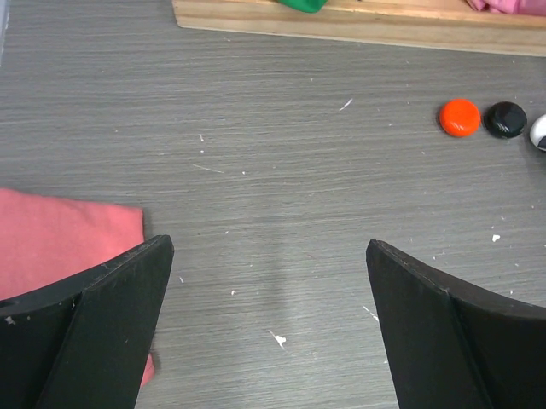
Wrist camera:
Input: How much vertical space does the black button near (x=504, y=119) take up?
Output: 1.8cm
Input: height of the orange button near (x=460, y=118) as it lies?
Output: 1.9cm
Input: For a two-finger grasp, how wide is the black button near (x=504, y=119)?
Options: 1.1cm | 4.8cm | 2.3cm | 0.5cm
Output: 4.8cm
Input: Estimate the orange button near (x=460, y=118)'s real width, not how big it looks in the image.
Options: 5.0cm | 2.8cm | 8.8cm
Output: 5.0cm
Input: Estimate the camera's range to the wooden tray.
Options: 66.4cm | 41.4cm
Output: 41.4cm
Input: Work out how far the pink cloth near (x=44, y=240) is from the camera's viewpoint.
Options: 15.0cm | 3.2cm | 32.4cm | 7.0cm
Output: 32.4cm
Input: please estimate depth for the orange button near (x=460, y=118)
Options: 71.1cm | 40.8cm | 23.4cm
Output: 40.8cm
